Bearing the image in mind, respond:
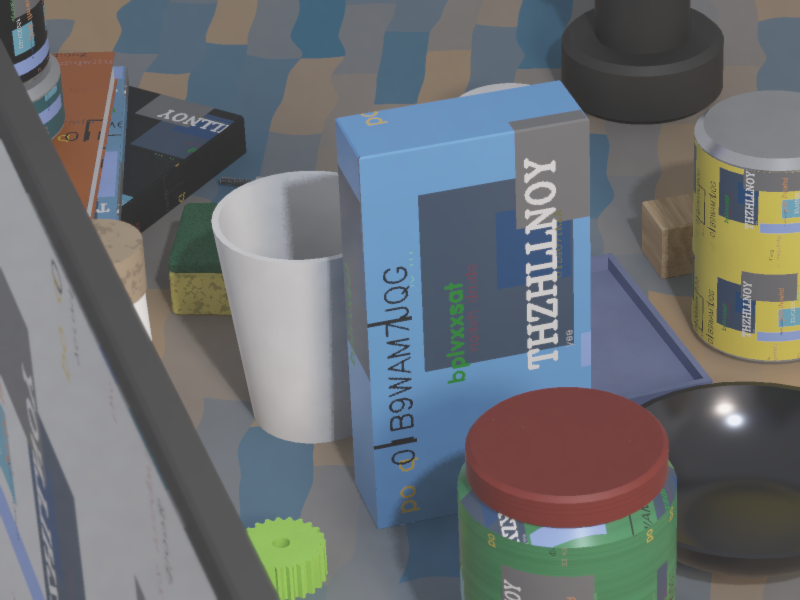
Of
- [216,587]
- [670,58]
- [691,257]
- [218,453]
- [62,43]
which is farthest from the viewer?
[62,43]

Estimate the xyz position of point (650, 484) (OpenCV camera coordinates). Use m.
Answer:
(0.094, 0.070, 1.150)

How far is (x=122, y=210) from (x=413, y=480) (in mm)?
287

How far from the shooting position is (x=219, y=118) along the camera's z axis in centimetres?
160.8

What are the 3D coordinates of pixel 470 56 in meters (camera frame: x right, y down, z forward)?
(0.039, -0.136, 1.706)

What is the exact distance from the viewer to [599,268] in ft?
4.91

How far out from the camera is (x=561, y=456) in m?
1.16

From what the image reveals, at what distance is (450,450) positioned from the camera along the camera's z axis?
131.5 cm

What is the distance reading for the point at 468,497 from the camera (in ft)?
3.84

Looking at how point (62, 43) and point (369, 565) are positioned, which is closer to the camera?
point (369, 565)

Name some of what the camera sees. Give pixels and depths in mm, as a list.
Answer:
- cup [289, 301]: 1334 mm
- box [458, 278]: 1271 mm

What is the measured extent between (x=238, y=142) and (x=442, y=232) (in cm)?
37.2

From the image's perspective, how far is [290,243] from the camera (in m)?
1.40

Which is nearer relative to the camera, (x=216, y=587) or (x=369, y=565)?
(x=216, y=587)

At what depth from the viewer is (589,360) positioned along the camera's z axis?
1.31 m

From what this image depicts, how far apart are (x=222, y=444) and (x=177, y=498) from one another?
31.58 inches

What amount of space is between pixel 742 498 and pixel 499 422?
0.618 ft

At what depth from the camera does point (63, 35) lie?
1.75m
